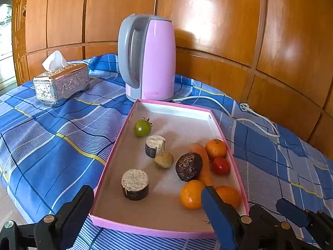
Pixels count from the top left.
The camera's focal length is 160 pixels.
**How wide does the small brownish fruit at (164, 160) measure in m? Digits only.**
0.029

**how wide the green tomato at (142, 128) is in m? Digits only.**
0.032

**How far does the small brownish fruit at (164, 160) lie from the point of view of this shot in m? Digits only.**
0.224

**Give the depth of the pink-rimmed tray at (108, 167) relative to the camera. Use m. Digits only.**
0.200

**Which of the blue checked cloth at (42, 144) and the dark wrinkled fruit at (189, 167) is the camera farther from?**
blue checked cloth

